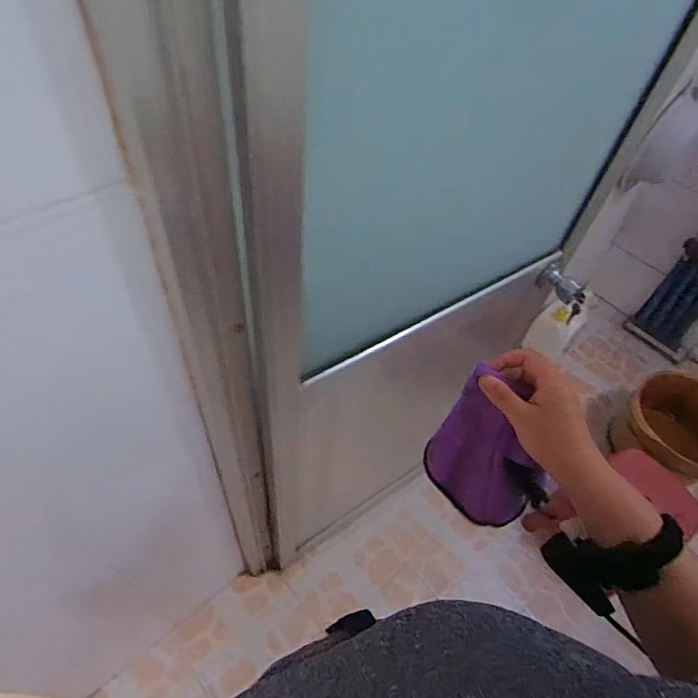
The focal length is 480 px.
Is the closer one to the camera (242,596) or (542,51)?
(542,51)

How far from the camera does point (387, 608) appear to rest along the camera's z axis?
129.9 centimetres

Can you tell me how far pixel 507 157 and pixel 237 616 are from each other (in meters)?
1.208

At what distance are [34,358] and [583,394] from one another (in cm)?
161.1

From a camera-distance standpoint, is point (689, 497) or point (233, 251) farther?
point (689, 497)

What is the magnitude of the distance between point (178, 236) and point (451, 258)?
0.654 m

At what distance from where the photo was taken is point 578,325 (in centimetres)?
161.7

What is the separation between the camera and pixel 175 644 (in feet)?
3.760

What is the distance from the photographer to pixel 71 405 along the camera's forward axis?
3.252ft

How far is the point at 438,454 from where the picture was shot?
1.817 feet

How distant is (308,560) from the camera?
130.5 centimetres

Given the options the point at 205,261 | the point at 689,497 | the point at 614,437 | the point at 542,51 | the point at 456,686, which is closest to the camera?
the point at 456,686

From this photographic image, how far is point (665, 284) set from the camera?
1674 millimetres

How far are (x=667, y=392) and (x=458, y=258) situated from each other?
89.8 cm

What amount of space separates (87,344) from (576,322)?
56.79 inches

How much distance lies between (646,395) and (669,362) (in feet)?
1.219

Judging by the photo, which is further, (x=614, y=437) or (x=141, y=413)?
(x=614, y=437)

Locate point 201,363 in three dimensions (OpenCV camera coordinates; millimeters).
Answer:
(-169, 17, 550)

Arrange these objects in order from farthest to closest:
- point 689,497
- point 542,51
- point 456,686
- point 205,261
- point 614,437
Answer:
point 614,437 > point 689,497 > point 542,51 > point 205,261 > point 456,686

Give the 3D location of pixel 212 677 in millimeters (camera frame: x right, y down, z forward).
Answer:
(-328, 786, 1161)

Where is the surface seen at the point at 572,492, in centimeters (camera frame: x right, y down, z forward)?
(20.0, 12.9, 43.9)

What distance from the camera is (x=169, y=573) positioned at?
1.150 m

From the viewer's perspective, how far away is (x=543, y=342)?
164.9 centimetres
